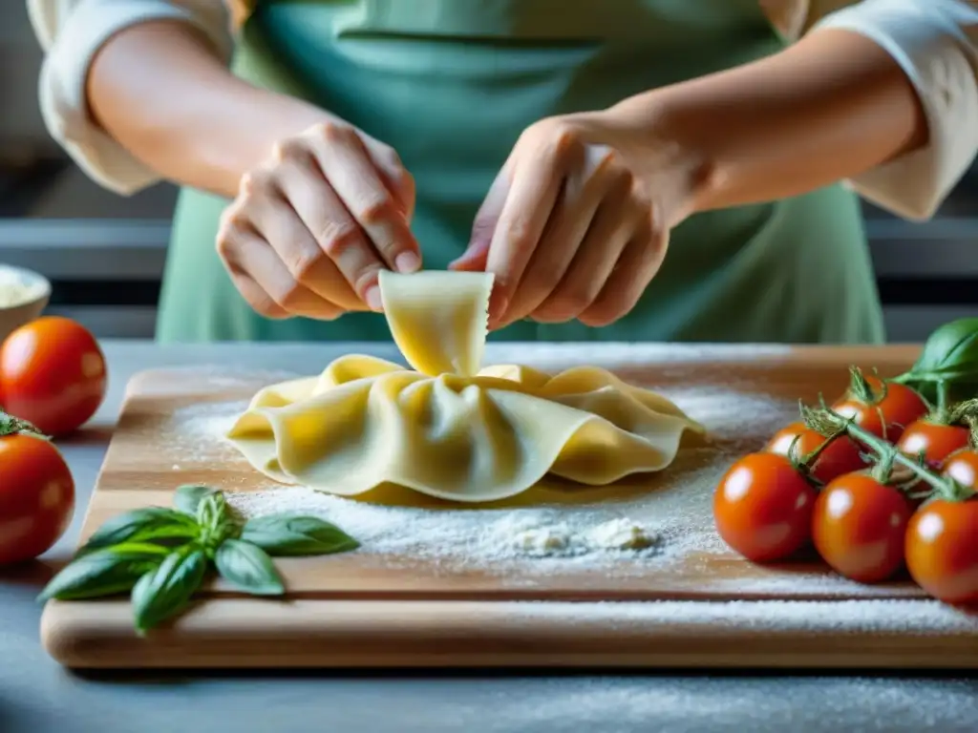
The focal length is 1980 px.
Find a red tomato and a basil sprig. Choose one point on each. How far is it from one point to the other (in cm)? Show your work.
Red tomato: at (861, 527), depth ≈ 77.1 cm
Basil sprig: at (188, 554), depth ≈ 77.3 cm
Difference in the image plane ≈ 26.2 cm
Depth difference = 77.3 − 77.1 = 0.2 cm
Distance = √(difference in the image plane² + depth difference²) = √(26.2² + 0.2²) = 26.2 cm
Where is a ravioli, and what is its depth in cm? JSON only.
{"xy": [454, 411], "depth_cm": 88.0}
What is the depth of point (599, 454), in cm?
88.9
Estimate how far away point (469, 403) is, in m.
0.884
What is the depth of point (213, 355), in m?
1.083
